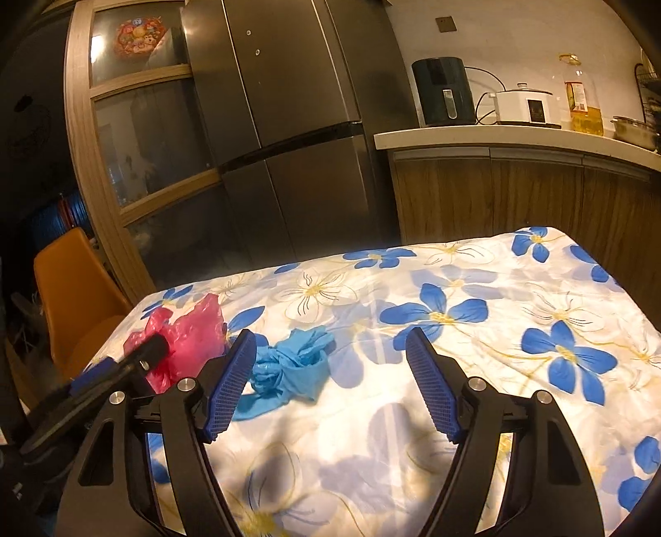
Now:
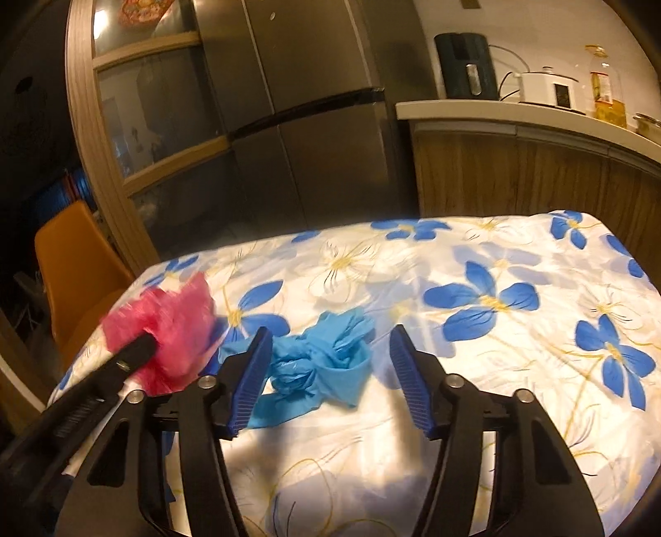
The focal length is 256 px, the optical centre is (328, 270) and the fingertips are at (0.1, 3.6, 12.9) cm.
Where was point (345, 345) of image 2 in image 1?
[307, 353]
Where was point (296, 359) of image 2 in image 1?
[267, 362]
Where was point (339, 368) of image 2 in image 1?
[299, 368]
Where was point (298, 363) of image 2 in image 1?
[268, 364]
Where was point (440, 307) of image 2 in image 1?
[393, 323]
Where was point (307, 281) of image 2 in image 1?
[285, 306]
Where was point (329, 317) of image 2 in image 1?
[296, 332]
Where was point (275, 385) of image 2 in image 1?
[254, 386]
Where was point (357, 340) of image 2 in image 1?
[318, 350]
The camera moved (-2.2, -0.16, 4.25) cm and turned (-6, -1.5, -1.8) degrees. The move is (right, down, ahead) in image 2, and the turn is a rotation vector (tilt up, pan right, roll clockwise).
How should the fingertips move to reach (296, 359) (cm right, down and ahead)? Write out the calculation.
Match in image 1: (267, 362)
Lens distortion: too large to triangulate
Depth by eye ≈ 12.7 cm
Right of the camera ≈ -1.7 cm
Down from the camera ≈ 4.6 cm
Offset = (right, down, depth) − fingertips = (-1.7, 4.6, 12.7) − (0.1, 3.6, 12.9) = (-1.8, 1.0, -0.2) cm
Would closing now pinch that exact spot? yes
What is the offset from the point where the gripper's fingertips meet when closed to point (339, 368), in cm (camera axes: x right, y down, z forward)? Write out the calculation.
Match in image 1: (299, 368)
Lens distortion: too large to triangulate
Depth by eye ≈ 12.0 cm
Right of the camera ≈ 0.5 cm
Down from the camera ≈ 4.9 cm
Offset = (right, down, depth) − fingertips = (0.5, 4.9, 12.0) − (0.1, 3.6, 12.9) = (0.4, 1.3, -0.9) cm
Would closing now pinch that exact spot? yes
